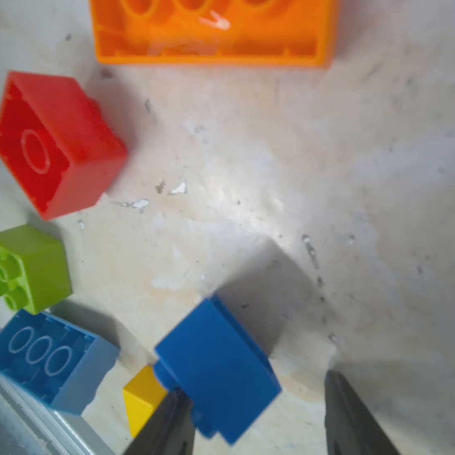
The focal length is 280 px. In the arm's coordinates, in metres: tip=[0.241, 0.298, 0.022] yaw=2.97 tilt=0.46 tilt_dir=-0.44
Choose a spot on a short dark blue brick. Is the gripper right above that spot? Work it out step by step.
Short dark blue brick: pixel (219, 367)
Going straight down, the gripper lands at: (264, 380)
Offset right in the picture ≈ -0.009 m
Offset up in the picture ≈ 0.013 m
Picture right, in the arm's axes = (cos(yaw), sin(yaw)) = (cos(2.97), sin(2.97)) = (-0.985, 0.171)
Picture up, in the arm's axes = (-sin(yaw), cos(yaw)) = (-0.171, -0.985)
Move = offset right · picture right + offset up · picture up = -0.009 · (-0.985, 0.171) + 0.013 · (-0.171, -0.985) = (0.007, -0.014) m
Target = tip + move = (0.241, 0.298) + (0.007, -0.014) = (0.248, 0.284) m
Length of the move = √(0.007² + (-0.014)²) = 0.016 m
Lined up (within 0.02 m)? 0.016 < 0.02, so yes
